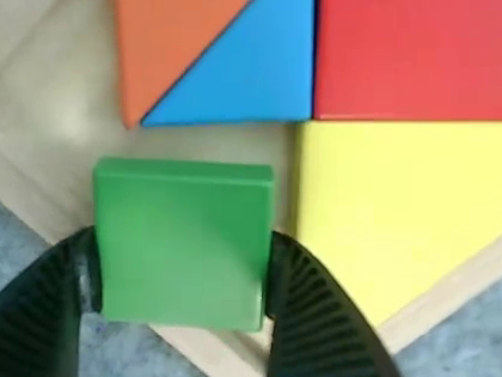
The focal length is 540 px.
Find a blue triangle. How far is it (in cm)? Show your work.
Location: (255, 60)
Edge pixels: (226, 29), (312, 107)
Span in pixels = sqrt((312 - 226)^2 + (107 - 29)^2) = 116 px
True span ≈ 2.4 cm
Distance from the camera = focal length * true span / span in pixels = 540 * 2.4 / 116 = 11.2 cm
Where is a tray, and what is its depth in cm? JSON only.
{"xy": [40, 113], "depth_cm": 11.7}
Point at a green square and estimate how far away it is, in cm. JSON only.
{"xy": [183, 242], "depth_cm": 10.9}
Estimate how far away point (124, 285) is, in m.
0.12
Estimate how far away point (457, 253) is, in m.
0.12
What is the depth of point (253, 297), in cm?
11.2
